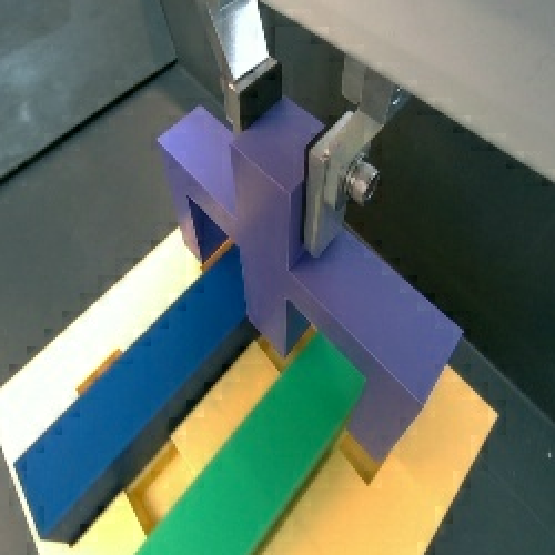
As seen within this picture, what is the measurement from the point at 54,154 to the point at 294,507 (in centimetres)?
39.3

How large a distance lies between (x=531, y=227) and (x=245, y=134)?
0.644 ft

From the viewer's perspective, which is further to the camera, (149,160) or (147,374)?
(149,160)

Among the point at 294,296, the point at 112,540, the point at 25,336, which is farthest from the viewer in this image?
the point at 25,336

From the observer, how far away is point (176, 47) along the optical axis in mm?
454

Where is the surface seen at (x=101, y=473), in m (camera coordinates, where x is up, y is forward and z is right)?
(-0.076, 0.175, -0.091)

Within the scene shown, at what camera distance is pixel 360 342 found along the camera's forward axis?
0.438ft

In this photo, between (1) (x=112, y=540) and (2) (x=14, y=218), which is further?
(2) (x=14, y=218)

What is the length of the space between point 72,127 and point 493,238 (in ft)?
1.455

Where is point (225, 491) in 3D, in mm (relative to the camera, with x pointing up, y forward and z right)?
(-79, 170, -26)

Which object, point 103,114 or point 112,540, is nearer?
point 112,540

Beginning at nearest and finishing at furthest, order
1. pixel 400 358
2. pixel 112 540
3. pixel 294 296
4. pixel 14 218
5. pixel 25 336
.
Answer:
1. pixel 400 358
2. pixel 294 296
3. pixel 112 540
4. pixel 25 336
5. pixel 14 218

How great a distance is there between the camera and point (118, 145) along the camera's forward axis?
0.396 meters

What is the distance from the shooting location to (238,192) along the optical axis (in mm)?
145

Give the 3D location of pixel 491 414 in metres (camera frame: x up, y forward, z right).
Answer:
(-0.061, 0.209, 0.128)

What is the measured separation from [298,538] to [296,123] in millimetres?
158

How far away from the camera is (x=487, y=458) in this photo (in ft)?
0.818

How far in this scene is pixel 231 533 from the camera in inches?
6.39

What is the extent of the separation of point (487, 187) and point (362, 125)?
0.167 m

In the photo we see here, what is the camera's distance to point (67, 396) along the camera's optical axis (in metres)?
0.219

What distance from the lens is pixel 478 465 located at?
0.248m

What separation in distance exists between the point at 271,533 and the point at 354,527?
0.148 feet

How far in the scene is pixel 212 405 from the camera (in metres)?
0.213
